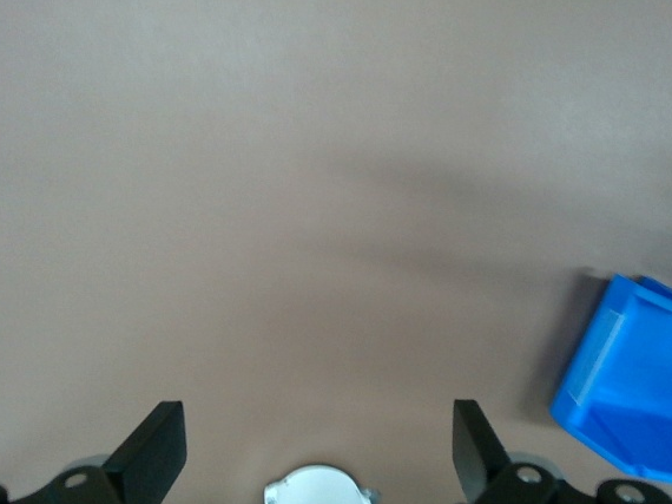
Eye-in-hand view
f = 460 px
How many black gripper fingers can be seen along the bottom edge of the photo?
Two

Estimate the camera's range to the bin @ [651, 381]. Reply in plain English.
Around 74 cm.

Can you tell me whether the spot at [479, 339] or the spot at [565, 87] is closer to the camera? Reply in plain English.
the spot at [565, 87]

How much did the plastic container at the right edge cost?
Can't tell from the photo

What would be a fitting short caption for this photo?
Robot gripper above a plain surface with a blue container

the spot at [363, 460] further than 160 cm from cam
No.

